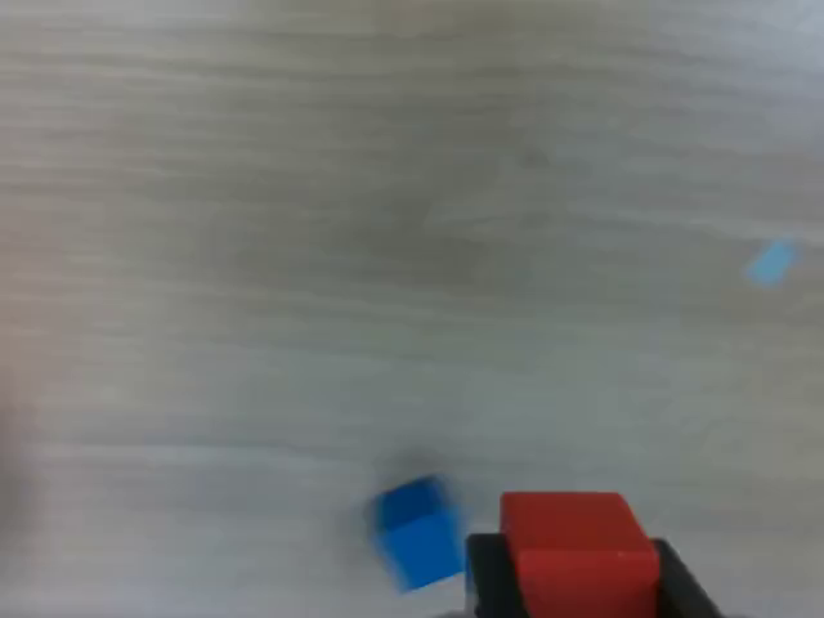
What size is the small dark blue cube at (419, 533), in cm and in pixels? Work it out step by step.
True size ≈ 3.5 cm
Edges: (401, 485), (437, 579)
Apparent size = √((437 - 401)² + (579 - 485)²) = 101 px
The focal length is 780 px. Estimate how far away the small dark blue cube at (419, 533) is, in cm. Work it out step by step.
Depth = focal length · true size / apparent size = 780 · 3.5 / 101 = 27.0 cm
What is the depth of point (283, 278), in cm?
26.2
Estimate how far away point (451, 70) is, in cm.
24.2
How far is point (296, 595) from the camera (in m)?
0.303
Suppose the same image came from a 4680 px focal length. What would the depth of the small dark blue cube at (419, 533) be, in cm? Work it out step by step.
Depth = focal length · true size / apparent size = 4680 · 3.5 / 101 = 162.2 cm
